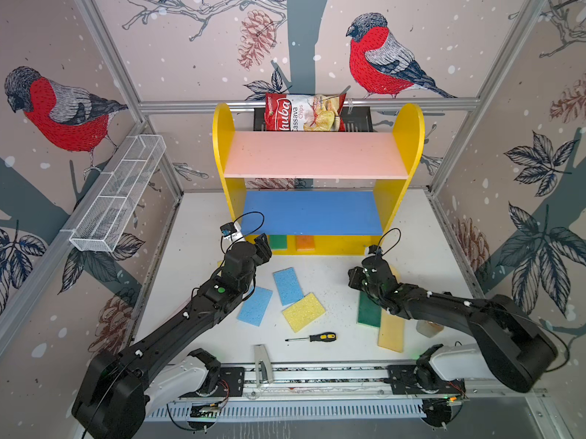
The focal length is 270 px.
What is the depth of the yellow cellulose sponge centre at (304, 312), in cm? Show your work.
True size ~ 12.0 cm
Endpoints: (288, 322), (319, 301)
Size in the image = sqrt((319 - 288)**2 + (322 - 301)**2) = 37 px
Distance = focal length * true size / size in the image = 270 * 12.0 / 37 = 87.6 cm
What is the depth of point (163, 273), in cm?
98.4
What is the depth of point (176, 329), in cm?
48.9
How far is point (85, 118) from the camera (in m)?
0.74
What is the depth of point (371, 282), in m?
0.72
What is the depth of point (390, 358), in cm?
78.8
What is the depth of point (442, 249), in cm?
103.5
